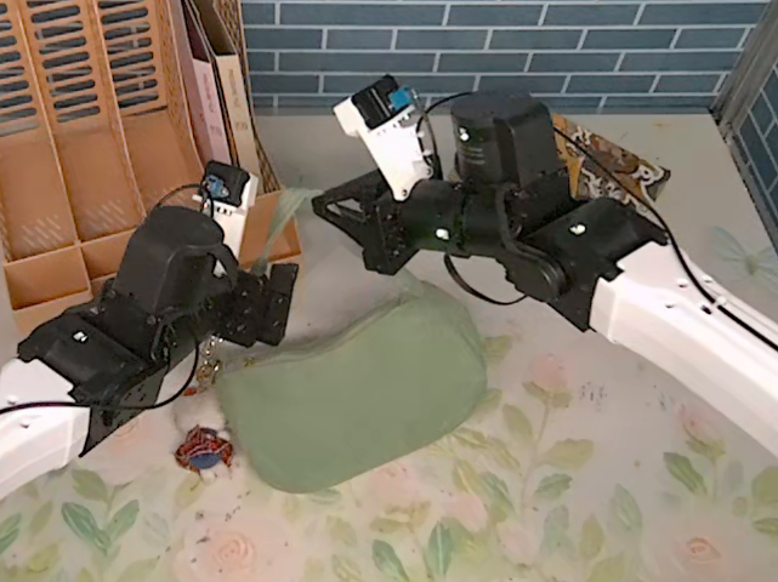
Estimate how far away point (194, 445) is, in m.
0.877
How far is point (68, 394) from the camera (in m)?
0.558
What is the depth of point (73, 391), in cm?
56.1
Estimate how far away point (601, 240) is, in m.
0.584
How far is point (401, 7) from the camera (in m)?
1.130
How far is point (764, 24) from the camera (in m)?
1.146
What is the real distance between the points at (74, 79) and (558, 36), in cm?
63.0
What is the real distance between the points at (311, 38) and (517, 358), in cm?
47.8
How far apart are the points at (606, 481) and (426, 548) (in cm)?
20.1
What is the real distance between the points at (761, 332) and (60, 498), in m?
0.662
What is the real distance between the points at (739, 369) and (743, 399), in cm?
1.7
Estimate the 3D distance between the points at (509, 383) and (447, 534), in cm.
18.8
